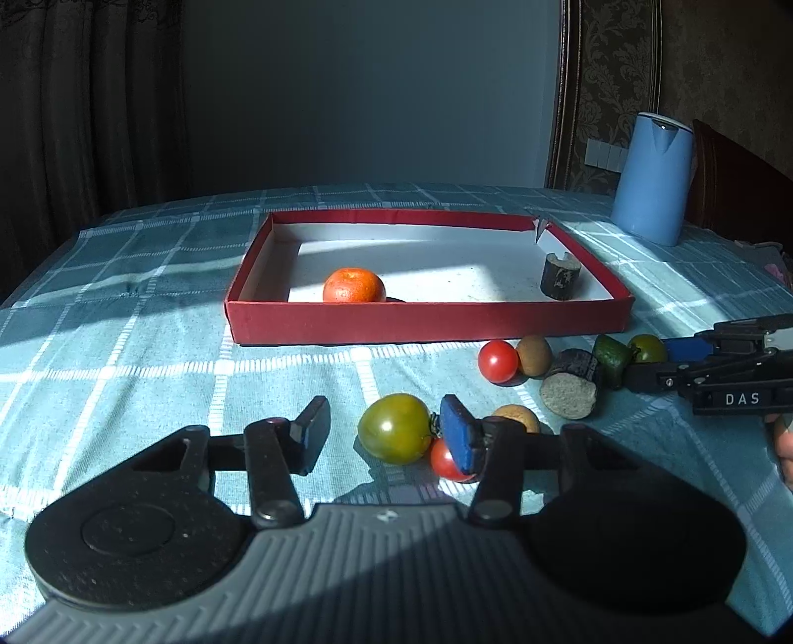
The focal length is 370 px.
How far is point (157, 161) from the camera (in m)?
0.931
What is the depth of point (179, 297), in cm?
28.5
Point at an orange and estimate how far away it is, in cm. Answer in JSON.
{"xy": [355, 287], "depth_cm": 24.8}
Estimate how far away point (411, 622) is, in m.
0.036
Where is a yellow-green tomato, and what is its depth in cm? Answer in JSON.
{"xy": [397, 429], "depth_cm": 15.8}
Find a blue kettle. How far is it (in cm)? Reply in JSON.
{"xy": [652, 181], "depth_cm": 49.3}
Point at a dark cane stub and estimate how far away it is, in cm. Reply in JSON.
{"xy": [560, 278], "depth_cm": 30.2}
